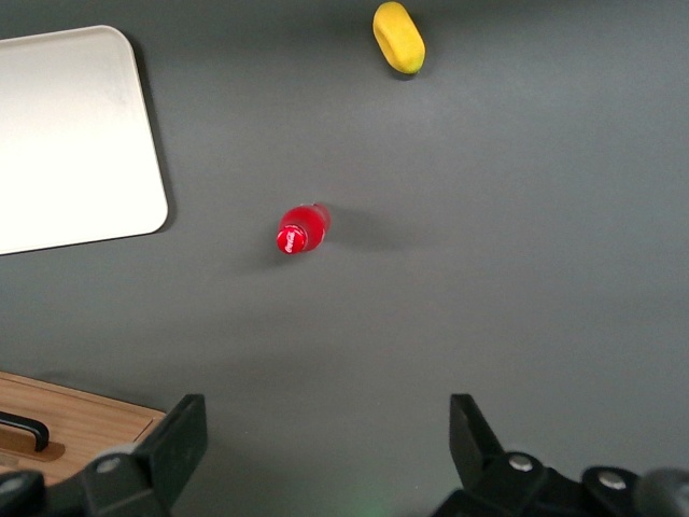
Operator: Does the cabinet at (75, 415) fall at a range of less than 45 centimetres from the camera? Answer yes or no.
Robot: No
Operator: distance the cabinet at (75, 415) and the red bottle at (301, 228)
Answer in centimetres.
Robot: 43 centimetres
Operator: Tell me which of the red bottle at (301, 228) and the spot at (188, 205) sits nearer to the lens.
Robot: The red bottle at (301, 228)
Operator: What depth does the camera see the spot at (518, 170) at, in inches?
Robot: 22 inches
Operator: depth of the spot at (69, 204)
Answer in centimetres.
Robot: 56 centimetres
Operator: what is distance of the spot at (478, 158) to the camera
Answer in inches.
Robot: 22 inches
